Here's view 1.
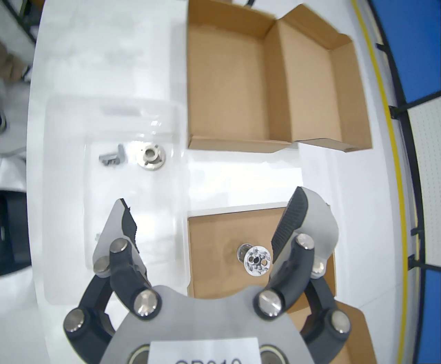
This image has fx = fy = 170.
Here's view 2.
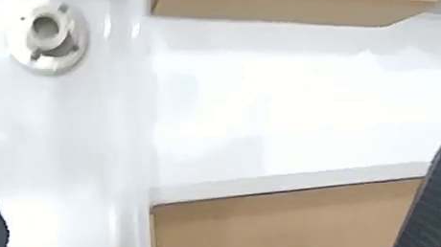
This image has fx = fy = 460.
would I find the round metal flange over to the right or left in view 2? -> left
